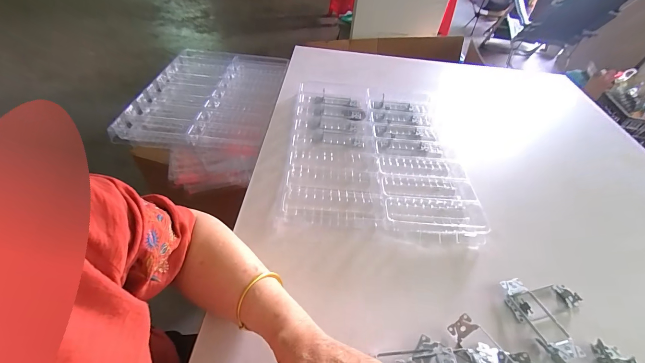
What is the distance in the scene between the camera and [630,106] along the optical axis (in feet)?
5.550

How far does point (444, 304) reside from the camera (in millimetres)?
397

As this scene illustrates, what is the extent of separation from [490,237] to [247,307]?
0.399 meters

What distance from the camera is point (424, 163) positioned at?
0.569 metres

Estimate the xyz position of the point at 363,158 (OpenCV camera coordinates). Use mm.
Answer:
(82, -47, 570)

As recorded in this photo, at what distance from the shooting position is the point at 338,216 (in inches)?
18.76

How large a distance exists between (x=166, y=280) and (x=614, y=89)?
2.492 m

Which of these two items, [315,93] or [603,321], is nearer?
[603,321]

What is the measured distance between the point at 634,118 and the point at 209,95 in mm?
2241

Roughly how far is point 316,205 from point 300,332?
24.9cm

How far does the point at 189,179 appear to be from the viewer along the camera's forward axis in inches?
29.58

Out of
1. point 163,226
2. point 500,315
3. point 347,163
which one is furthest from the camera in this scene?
point 347,163

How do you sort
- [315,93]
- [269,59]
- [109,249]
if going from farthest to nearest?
1. [269,59]
2. [315,93]
3. [109,249]

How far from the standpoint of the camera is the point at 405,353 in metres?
0.336

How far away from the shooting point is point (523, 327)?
0.378m

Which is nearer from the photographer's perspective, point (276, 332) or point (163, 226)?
point (276, 332)

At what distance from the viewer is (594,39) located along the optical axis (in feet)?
6.206

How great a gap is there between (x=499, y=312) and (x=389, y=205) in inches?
8.54

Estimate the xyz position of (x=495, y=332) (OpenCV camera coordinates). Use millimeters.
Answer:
(230, 201, 378)

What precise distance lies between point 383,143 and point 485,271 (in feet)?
0.990

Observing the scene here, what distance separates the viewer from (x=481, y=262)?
43.8cm

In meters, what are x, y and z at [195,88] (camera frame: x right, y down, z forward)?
(-0.345, -0.253, 0.770)

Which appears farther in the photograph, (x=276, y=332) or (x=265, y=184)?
(x=265, y=184)
